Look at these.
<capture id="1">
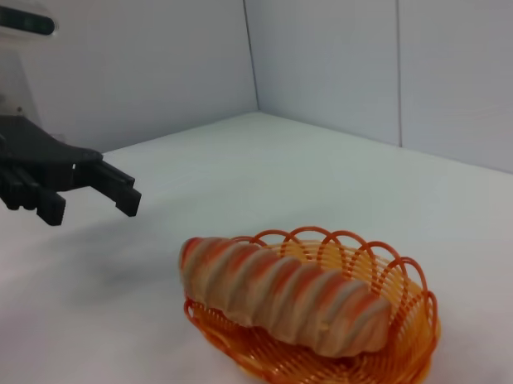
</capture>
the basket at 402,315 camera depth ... 326 millimetres
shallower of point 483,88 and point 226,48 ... Point 483,88
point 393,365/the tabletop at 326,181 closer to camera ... Point 393,365
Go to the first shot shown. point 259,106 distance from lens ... 1033 millimetres
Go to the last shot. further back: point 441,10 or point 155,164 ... Point 155,164
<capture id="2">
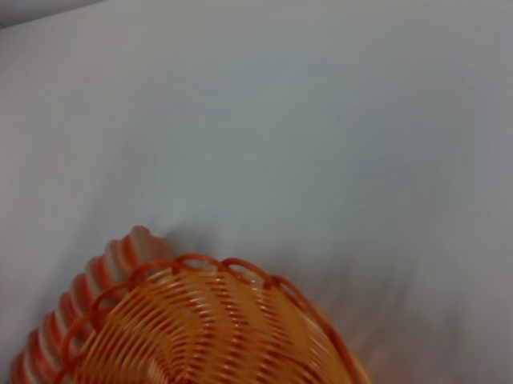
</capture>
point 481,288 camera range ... 213 millimetres
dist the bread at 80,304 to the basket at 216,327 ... 94 millimetres
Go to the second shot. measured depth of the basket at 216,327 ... 262 millimetres
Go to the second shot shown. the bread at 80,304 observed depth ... 298 millimetres
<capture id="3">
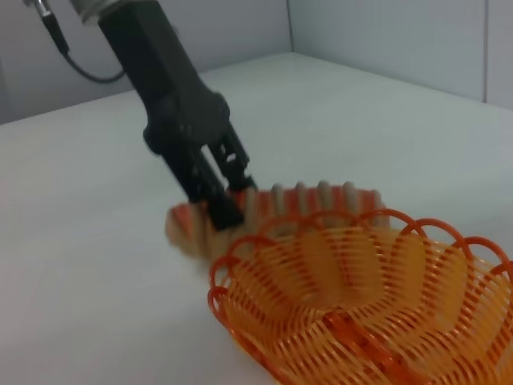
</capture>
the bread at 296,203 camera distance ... 421 millimetres
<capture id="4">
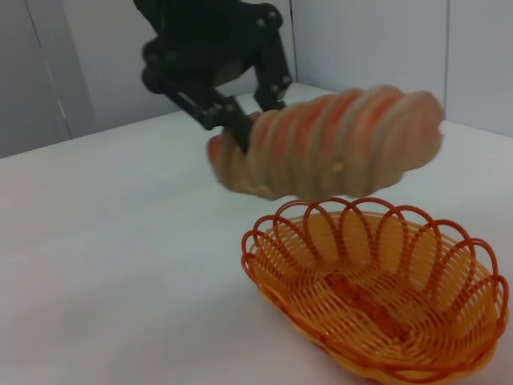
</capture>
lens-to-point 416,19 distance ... 653 millimetres
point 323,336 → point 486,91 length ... 447 millimetres
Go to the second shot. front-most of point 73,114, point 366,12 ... Point 366,12
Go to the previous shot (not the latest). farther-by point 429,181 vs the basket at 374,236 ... 147 millimetres
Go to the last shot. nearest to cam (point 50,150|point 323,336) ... Point 323,336
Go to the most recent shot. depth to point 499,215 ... 426 millimetres
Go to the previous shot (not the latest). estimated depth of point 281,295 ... 384 millimetres
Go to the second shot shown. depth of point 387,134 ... 274 millimetres
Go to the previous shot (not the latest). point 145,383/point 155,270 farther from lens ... Point 155,270
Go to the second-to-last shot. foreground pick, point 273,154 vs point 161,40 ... Point 161,40
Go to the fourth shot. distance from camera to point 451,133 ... 621 millimetres
